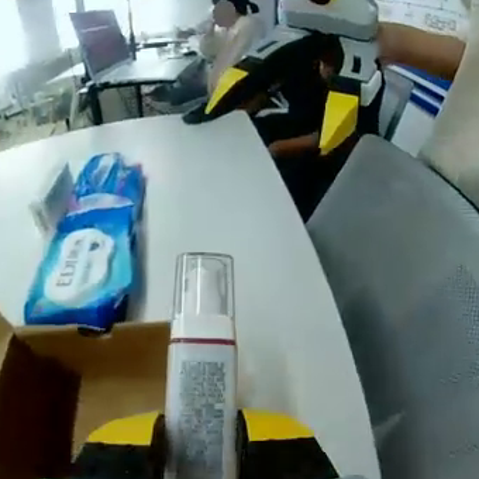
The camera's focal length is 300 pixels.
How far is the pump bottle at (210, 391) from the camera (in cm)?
11.3
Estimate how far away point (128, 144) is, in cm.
59.2
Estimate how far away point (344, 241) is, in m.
0.332
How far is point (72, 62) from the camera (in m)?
3.147
